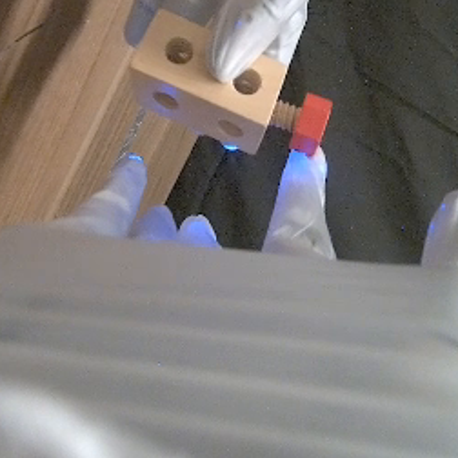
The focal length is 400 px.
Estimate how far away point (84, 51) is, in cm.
28.4
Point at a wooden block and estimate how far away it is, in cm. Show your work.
Position in the image: (222, 109)
Edge pixels: (137, 51), (271, 112)
Size in pixels = sqrt((271 - 137)^2 + (112 - 51)^2) = 147 px
Actual size ≈ 6.0 cm
Distance = focal length * actual size / size in pixels = 400 * 6.0 / 147 = 16.3 cm
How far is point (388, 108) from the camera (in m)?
0.681
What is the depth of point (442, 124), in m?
0.678
